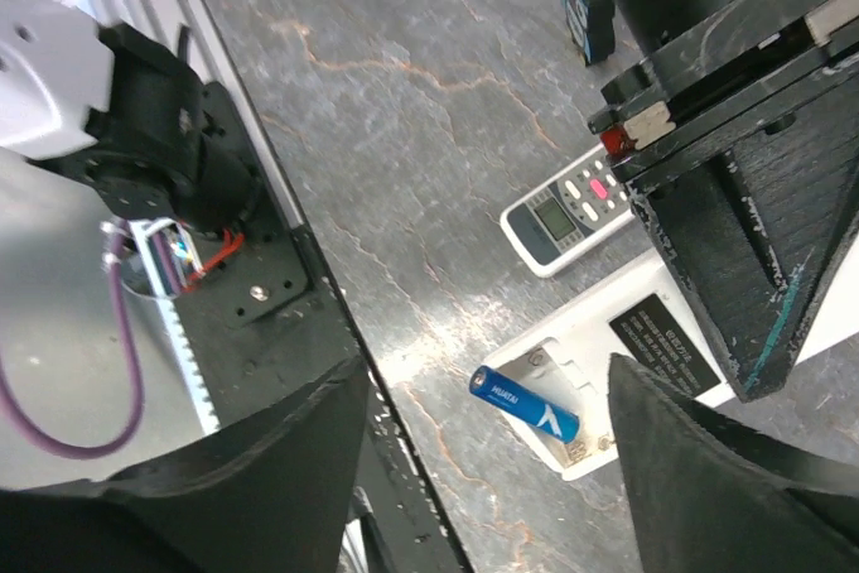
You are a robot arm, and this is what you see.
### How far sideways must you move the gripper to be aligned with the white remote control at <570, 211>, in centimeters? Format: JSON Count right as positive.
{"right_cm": 5.3}

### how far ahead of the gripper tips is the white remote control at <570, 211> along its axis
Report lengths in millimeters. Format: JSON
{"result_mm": 190}

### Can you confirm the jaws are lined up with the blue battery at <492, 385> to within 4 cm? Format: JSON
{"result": true}

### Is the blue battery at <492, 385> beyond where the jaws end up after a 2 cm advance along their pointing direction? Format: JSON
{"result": false}

